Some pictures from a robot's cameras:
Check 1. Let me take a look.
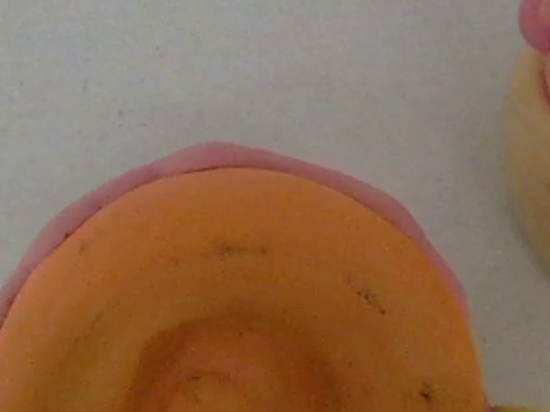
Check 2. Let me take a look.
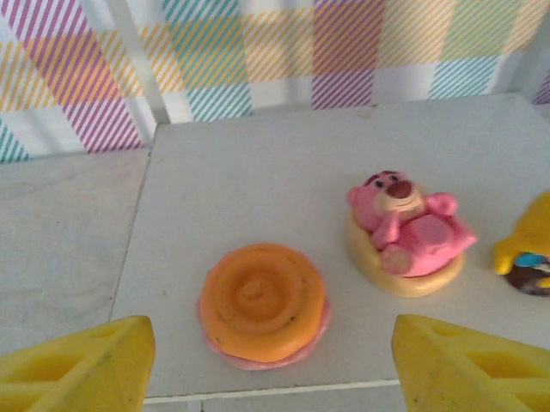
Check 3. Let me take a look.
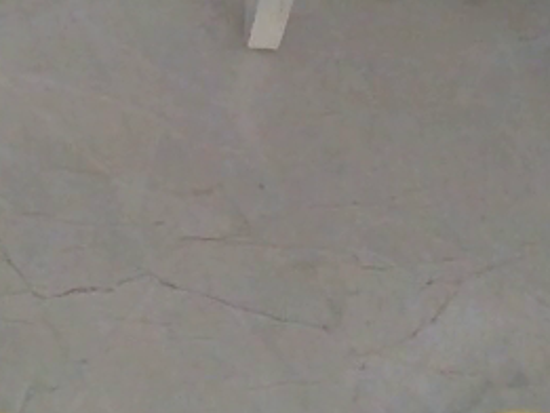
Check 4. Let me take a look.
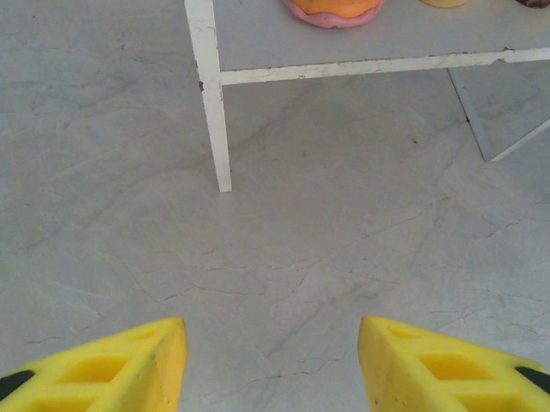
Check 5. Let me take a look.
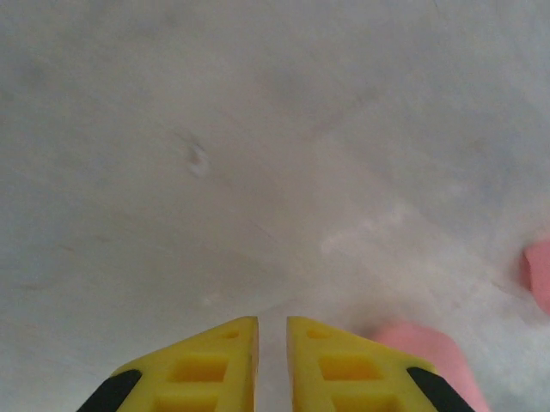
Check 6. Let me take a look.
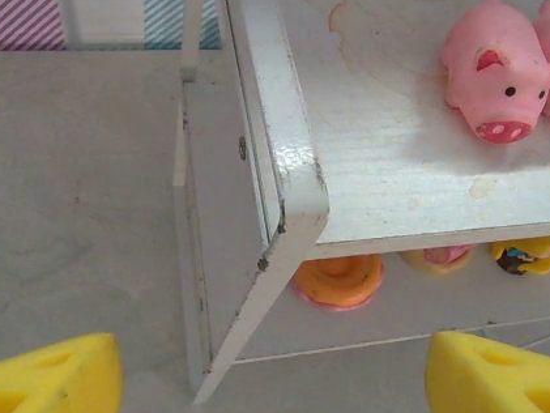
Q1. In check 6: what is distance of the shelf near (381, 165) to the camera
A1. 15.6cm

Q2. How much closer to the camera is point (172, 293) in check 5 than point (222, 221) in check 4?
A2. 20.8cm

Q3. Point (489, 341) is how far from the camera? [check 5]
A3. 12.5cm

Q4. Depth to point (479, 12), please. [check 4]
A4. 20.4cm

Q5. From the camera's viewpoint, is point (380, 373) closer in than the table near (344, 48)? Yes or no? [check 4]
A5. yes

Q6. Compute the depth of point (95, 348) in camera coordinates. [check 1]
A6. 7.7cm

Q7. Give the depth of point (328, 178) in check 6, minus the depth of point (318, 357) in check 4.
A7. -13.3cm

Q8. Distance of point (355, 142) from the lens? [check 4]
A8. 35.7cm

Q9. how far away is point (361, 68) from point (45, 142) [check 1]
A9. 5.9cm

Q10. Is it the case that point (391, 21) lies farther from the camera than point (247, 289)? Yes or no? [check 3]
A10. yes

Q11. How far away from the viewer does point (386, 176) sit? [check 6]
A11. 15.5cm

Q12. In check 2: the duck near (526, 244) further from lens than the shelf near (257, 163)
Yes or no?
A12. no

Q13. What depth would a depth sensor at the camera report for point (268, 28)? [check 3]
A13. 28.7cm

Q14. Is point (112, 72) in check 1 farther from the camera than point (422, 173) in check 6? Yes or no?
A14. no

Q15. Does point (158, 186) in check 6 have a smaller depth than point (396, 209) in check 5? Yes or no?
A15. no

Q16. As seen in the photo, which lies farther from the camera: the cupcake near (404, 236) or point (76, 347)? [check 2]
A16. the cupcake near (404, 236)

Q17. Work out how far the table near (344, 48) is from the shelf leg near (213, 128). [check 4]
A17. 9.3cm

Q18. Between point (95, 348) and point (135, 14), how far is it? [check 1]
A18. 8.4cm

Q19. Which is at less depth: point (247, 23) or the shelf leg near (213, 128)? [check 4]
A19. point (247, 23)

